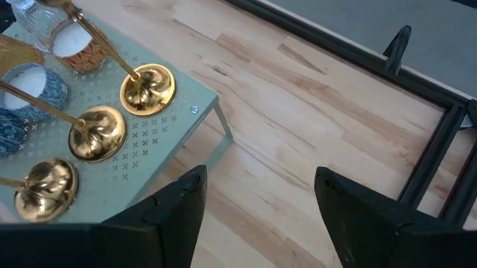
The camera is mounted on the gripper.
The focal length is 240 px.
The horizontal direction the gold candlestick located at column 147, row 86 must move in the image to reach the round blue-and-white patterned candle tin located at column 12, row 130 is left.
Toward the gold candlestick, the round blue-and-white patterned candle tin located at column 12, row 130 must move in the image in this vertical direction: up.
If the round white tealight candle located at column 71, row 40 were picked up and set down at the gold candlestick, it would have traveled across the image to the right.
